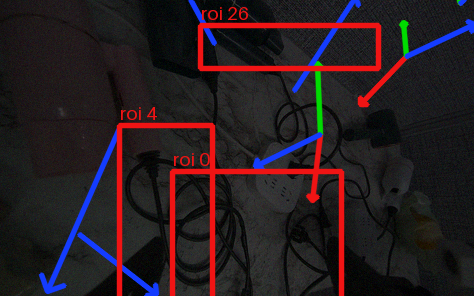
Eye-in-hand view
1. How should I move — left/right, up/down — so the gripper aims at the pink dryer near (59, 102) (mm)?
left by 147 millimetres, up by 61 millimetres
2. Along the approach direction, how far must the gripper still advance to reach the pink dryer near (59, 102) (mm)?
73 millimetres
